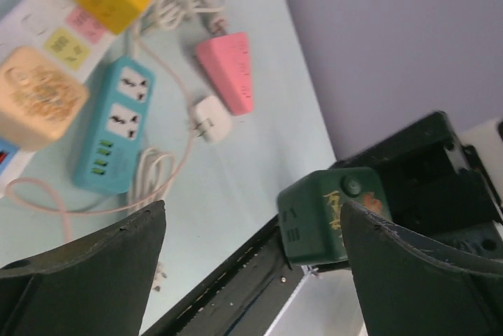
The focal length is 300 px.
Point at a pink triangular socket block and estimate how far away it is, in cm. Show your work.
Pixel: (223, 52)
Edge pixels: (219, 37), (238, 115)
Size in the image = √((238 - 219)² + (115 - 37)²) = 80 px
Actual size ≈ 12.5 cm
Distance = focal length · actual size / size in the image = 300 · 12.5 / 80 = 46.9 cm
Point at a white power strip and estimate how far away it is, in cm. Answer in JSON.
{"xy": [48, 24], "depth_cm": 29.0}
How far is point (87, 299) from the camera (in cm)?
7.9
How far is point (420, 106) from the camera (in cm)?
71.2
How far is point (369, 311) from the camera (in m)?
0.110
